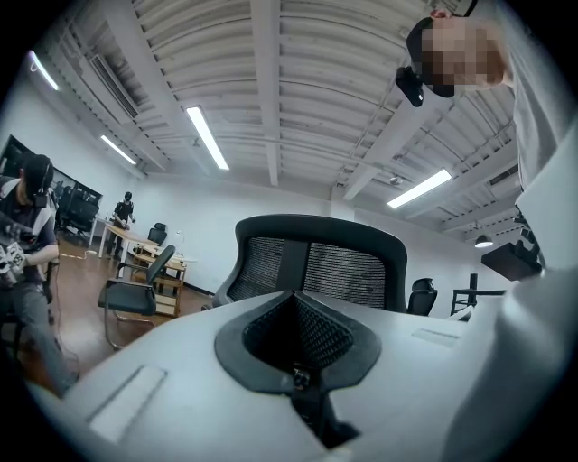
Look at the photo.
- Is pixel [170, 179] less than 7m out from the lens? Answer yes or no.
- yes
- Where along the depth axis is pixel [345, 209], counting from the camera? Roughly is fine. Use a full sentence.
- The distance between the lens and pixel [345, 209] is 2.8m.
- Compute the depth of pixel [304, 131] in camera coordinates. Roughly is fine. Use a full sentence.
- The distance from the camera to pixel [304, 131] is 1.7m.
